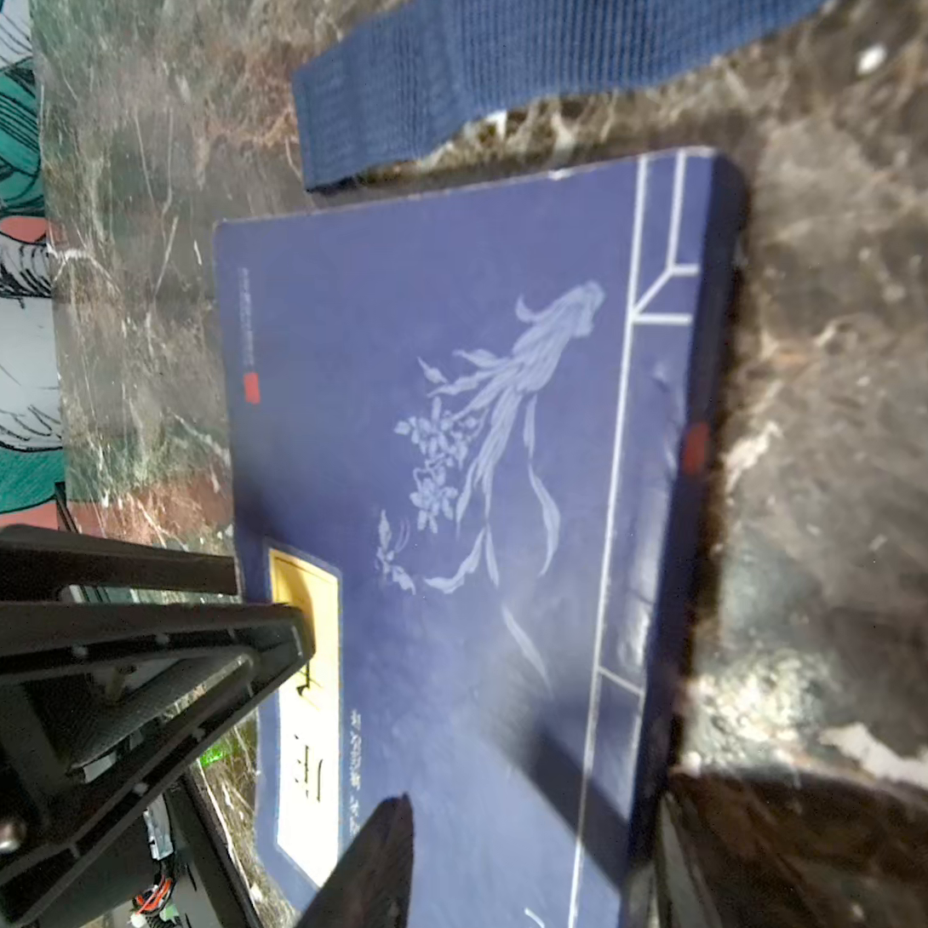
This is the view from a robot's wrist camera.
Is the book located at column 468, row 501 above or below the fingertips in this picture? Above.
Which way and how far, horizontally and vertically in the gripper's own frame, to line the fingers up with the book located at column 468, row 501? Left by 9 mm, then up by 40 mm.
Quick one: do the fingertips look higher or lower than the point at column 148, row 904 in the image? Higher.
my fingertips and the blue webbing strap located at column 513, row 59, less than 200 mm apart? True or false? True.
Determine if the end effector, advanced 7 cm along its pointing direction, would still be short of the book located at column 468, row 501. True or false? False.
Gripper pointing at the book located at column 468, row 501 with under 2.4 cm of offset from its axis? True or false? False.
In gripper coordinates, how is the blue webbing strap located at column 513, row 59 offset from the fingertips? Left by 1 mm, then up by 105 mm, then forward by 48 mm.
